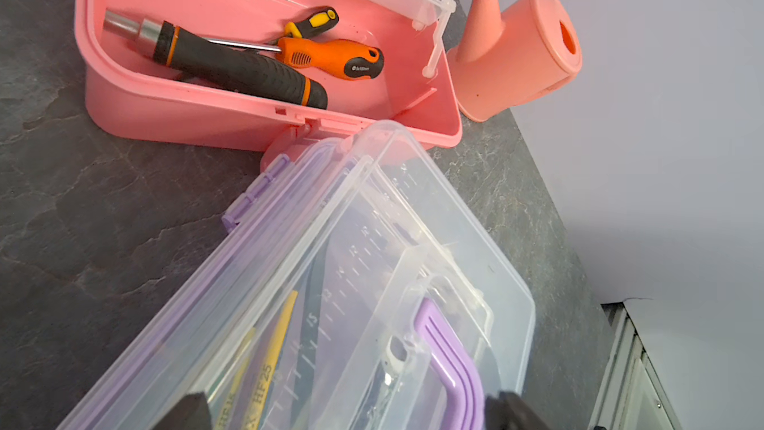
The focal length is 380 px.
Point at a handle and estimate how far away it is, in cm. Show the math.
Position in the image: (244, 72)
Opposite edges: (157, 41), (327, 101)
Span in pixels = √((327 − 157)² + (101 − 41)²) = 180 px
Actual span ≈ 11.6 cm
Distance from the camera = focal length × actual span / span in pixels = 380 × 11.6 / 180 = 24.5 cm
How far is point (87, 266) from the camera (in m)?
0.198
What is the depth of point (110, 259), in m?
0.206
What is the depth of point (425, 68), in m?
0.330
